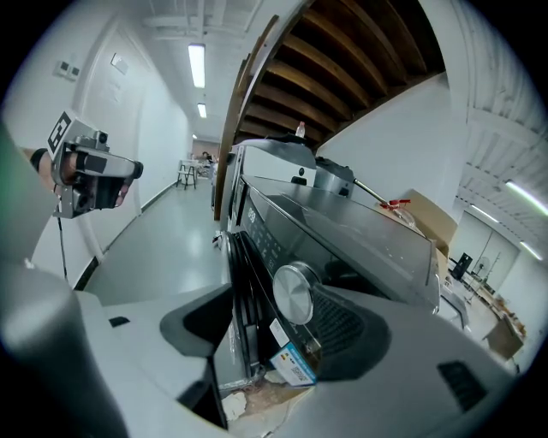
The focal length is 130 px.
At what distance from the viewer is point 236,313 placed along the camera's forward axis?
0.674ft

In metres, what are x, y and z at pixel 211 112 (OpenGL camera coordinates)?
(-1.866, 3.242, -2.923)

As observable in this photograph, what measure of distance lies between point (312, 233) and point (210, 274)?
1.137 meters

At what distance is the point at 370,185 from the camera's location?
3.962 feet

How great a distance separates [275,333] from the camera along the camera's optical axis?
0.165 m

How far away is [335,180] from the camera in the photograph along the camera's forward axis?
1.107 metres

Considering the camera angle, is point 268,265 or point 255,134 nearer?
point 268,265

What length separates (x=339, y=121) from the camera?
4.330 ft

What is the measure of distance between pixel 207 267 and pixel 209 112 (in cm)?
431.7

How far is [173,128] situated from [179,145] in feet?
2.382

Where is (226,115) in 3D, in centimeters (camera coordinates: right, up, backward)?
(-58.4, 130.1, -127.1)

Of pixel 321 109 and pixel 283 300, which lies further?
pixel 321 109

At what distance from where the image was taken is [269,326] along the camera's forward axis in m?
0.181

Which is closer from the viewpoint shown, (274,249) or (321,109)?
(274,249)

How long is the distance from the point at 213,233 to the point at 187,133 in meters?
3.914

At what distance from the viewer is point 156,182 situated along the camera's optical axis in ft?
6.239

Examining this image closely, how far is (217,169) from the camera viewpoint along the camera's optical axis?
5.126ft
